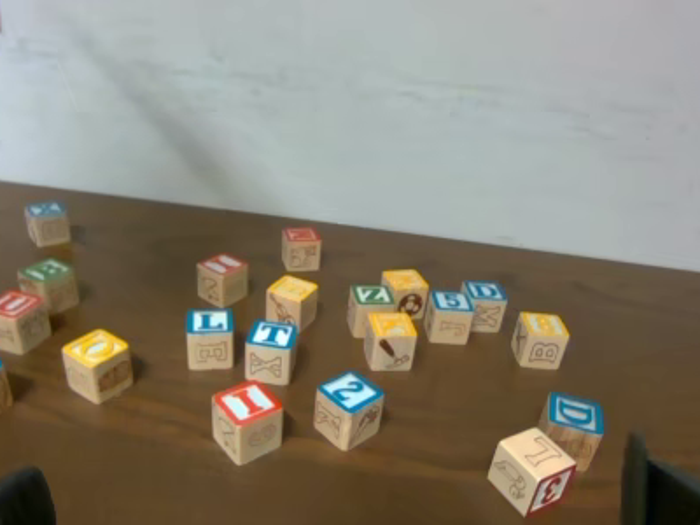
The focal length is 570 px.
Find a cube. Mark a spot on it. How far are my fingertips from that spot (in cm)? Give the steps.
Where the fingertips would meet: pixel (330, 521), depth ≈ 9.5 cm
Cube: pixel (534, 466), depth ≈ 29.8 cm
Ahead = object depth - fingertip depth = 29.8 - 9.5 = 20.3 cm
Right of the fingertips ≈ 10.7 cm
Down from the fingertips ≈ 4.6 cm
Straight-line distance = √(ahead² + right² + down²) = √(20.3² + 10.7² + 4.6²) = 23.4 cm
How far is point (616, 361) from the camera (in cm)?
44.3
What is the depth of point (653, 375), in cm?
43.1
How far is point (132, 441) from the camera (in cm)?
32.8
